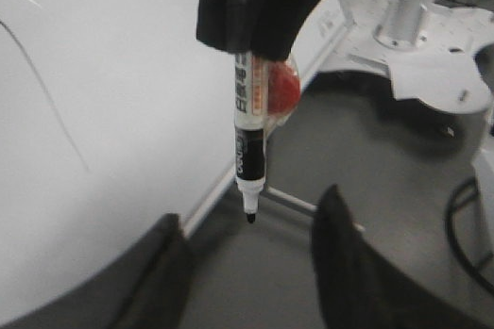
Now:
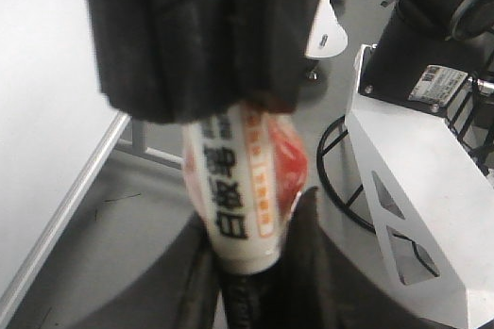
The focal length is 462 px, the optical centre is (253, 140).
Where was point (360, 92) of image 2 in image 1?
[491, 133]
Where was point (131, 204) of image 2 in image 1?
[250, 236]
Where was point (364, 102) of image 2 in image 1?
out of view
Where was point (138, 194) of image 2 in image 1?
[257, 228]
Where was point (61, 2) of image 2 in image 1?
hidden
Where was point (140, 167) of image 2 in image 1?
[262, 202]
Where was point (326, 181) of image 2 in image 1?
[455, 242]
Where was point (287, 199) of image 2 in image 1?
moved
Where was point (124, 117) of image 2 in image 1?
hidden
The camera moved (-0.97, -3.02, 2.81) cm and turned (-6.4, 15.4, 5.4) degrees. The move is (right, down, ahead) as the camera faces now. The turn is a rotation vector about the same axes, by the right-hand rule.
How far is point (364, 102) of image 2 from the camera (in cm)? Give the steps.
Same point in image 1: out of view, so can't triangulate
Depth ≈ 48.3 cm
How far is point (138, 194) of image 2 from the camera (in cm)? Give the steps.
Same point in image 1: (257, 228)
Lens distortion: small
Corrected for the turn = (257, 228) rotated by (6.4, -15.4, -5.4) degrees = (137, 182)
Shift in y = 182 − 194 = -12 px
Pixels from centre = 182 − 140 = 42 px
Depth = (focal length × move down − pixels from centre × move ahead) / shift = (462 × (-3.02) − 42 × 2.81) / (-12) = (-1395.24 − 118.02) / (-12) = -1513.26 / (-12) = 126.1 cm
